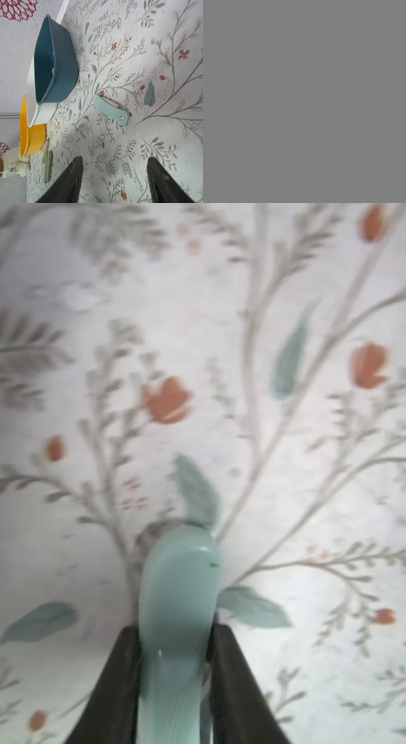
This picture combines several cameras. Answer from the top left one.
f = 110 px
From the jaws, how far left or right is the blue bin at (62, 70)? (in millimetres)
Left by 125 mm.
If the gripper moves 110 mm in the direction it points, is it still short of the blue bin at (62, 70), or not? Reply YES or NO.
YES.
